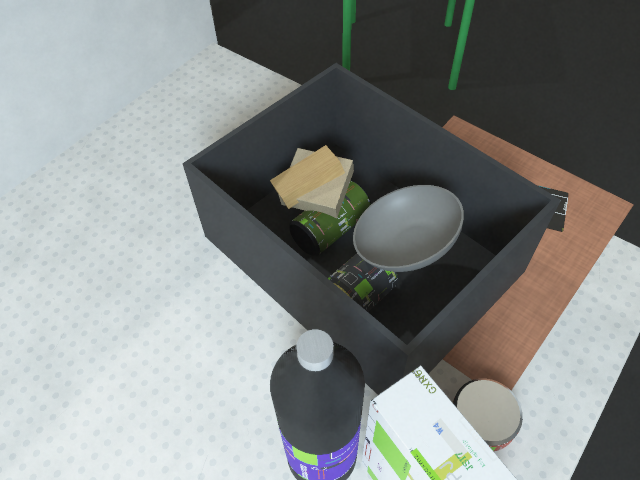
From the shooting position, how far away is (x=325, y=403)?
1.612 ft

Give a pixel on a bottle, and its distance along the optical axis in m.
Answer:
(318, 407), 0.492 m

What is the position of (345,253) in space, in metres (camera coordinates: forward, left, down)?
(0.890, -0.040, 0.021)

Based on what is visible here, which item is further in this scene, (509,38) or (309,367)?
(509,38)

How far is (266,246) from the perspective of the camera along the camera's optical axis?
0.732m

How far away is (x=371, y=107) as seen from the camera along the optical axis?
888mm

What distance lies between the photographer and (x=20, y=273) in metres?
0.885

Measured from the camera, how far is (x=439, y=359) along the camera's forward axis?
77.2 cm

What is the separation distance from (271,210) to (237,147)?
0.146 m

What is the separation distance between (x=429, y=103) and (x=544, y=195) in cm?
133.9

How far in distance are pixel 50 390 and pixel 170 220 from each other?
0.311m

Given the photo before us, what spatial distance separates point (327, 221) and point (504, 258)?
0.272 m

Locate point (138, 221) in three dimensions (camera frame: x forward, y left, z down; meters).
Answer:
(0.940, 0.298, -0.030)

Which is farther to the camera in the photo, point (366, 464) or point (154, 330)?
point (154, 330)

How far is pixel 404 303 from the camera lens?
83.7cm

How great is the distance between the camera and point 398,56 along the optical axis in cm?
215.8

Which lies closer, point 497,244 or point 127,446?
point 127,446

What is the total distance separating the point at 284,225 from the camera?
36.40 inches
